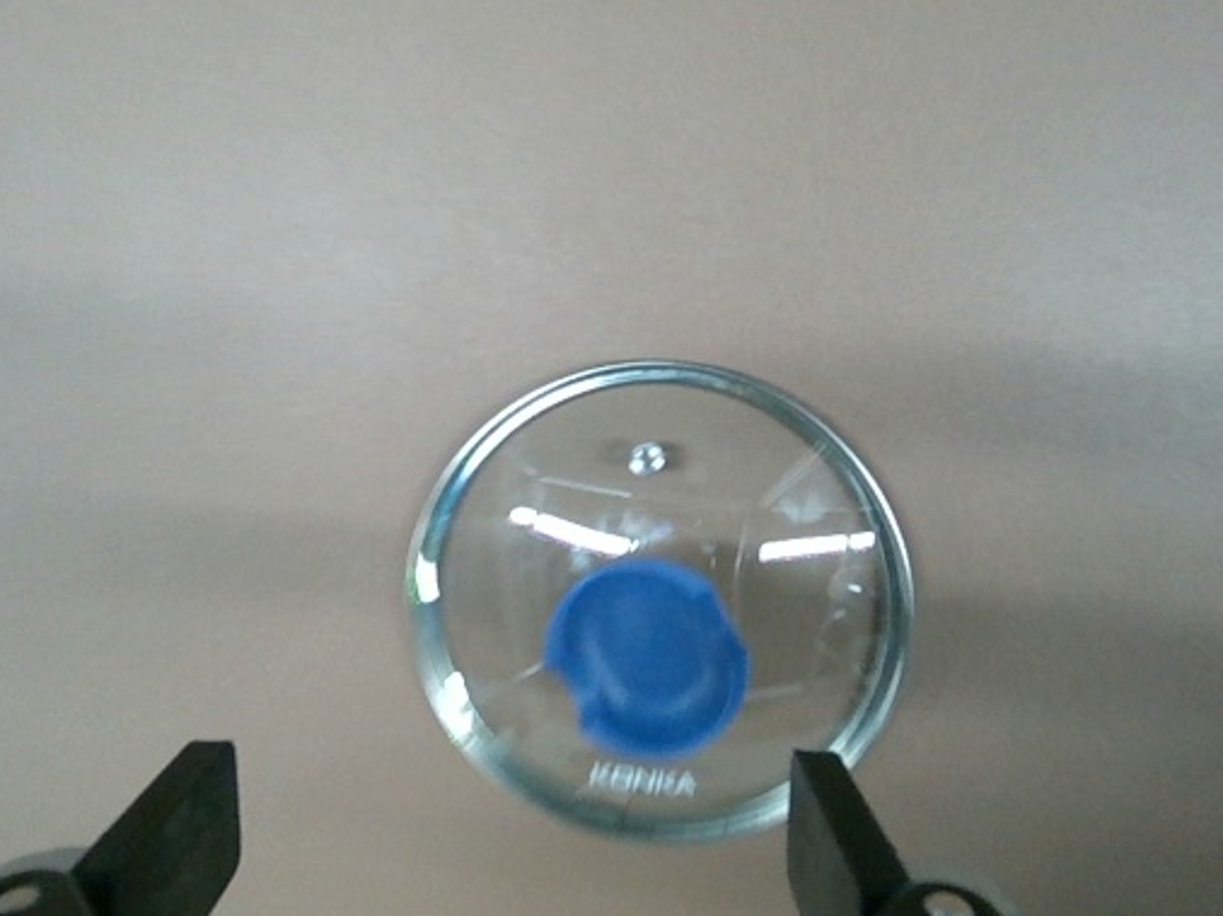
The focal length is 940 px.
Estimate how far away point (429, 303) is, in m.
0.324
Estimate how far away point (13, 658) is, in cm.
36.5
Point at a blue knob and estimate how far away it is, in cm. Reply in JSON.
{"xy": [644, 644], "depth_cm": 27.4}
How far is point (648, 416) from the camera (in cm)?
31.9
